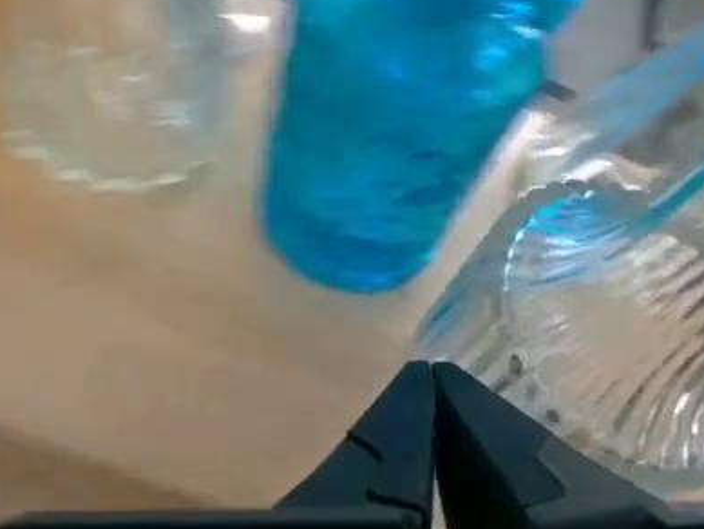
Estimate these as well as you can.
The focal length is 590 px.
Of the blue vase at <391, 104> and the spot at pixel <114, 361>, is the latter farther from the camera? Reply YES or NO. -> YES
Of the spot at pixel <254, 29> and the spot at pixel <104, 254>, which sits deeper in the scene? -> The spot at pixel <254, 29>
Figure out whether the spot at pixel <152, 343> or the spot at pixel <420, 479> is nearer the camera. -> The spot at pixel <420, 479>
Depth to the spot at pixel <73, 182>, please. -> 19.1 centimetres
